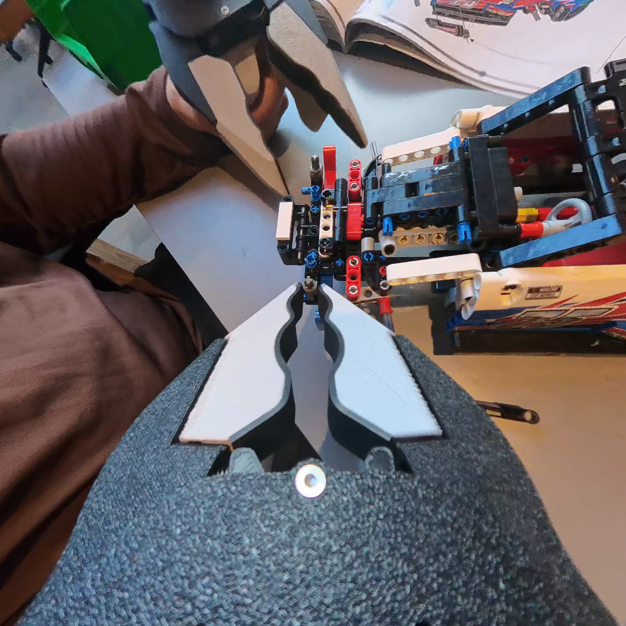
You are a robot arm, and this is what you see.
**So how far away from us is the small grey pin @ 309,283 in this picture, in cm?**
13.7 cm

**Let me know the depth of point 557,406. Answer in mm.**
152 mm

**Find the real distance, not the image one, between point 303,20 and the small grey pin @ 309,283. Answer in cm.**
18.1 cm

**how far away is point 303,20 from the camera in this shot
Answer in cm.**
17.3 cm

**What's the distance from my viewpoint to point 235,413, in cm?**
6.9 cm

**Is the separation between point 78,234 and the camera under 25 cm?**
no

